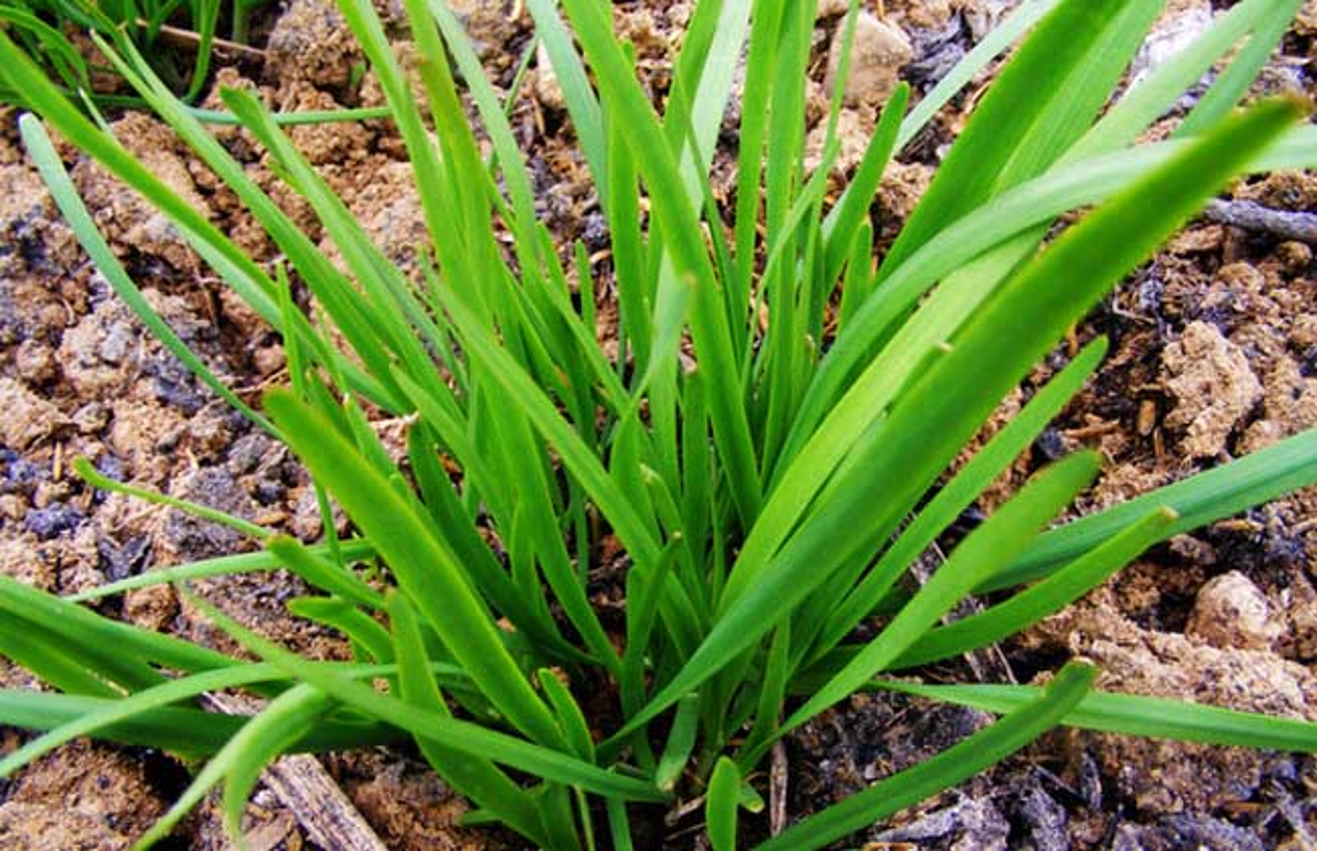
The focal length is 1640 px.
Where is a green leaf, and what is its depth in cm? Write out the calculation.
Location: (440, 726)
Endpoints: (197, 604), (663, 799)
Apparent span = √((663 − 197)² + (799 − 604)²) = 505 px
Physical span ≈ 8.9 cm
Depth = focal length × physical span ÷ apparent span = 1640 × 8.9 ÷ 505 = 28.9 cm
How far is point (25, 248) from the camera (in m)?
0.451
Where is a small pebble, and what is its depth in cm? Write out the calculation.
Location: (1232, 614)
Endpoints: (1194, 602), (1283, 631)
Apparent span = √((1283 − 1194)² + (631 − 602)²) = 94 px
Physical span ≈ 2.1 cm
Depth = focal length × physical span ÷ apparent span = 1640 × 2.1 ÷ 94 = 36.6 cm
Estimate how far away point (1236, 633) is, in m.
0.365
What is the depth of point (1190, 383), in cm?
39.8
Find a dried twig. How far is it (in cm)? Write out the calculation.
Location: (215, 43)
Endpoints: (138, 23), (264, 55)
Apparent span = √((264 − 138)² + (55 − 23)²) = 130 px
Physical span ≈ 4.0 cm
Depth = focal length × physical span ÷ apparent span = 1640 × 4.0 ÷ 130 = 50.5 cm
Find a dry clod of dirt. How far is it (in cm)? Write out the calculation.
Location: (1208, 390)
Endpoints: (1204, 323), (1212, 456)
Apparent span = √((1212 − 1204)² + (456 − 323)²) = 133 px
Physical span ≈ 3.2 cm
Depth = focal length × physical span ÷ apparent span = 1640 × 3.2 ÷ 133 = 39.5 cm
